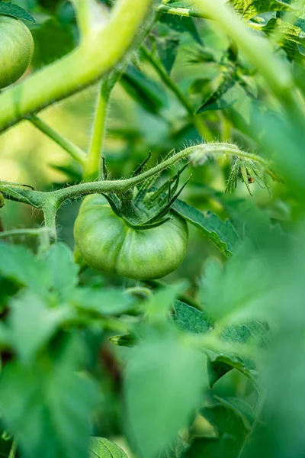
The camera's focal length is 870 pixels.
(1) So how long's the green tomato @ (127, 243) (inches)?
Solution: 2.5 in
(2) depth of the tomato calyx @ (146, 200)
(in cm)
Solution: 48.9 cm
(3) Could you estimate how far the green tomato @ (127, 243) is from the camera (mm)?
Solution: 480 mm
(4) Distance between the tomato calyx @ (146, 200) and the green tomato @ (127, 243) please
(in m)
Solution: 0.028 m
